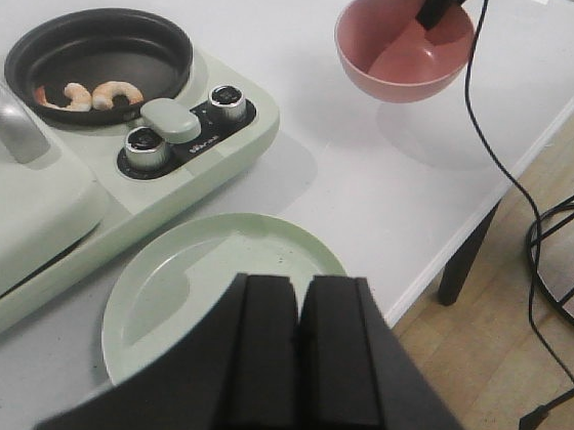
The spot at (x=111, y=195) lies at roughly 39 cm from the camera.
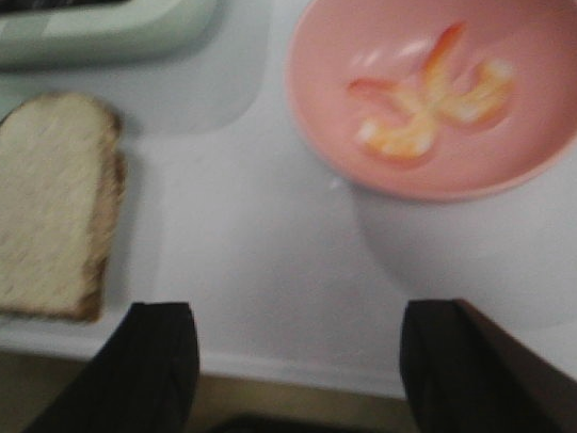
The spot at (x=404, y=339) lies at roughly 12 cm from the camera.
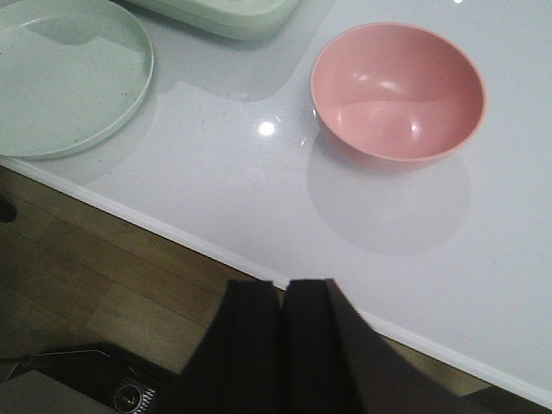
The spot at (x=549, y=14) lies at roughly 45 cm from the camera.
